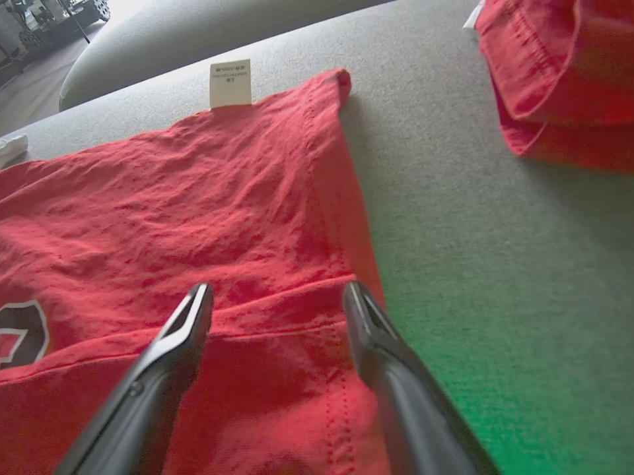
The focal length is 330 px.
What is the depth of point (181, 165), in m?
0.18
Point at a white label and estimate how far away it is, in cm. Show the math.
Pixel: (231, 82)
Opposite edges: (209, 84), (250, 82)
Size in the image = √((250 − 209)² + (84 − 82)²) = 41 px
Real size ≈ 2.5 cm
Distance from the camera = focal length × real size / size in the image = 330 × 2.5 / 41 = 20.1 cm
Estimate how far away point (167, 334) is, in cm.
8.1
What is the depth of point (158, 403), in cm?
6.6
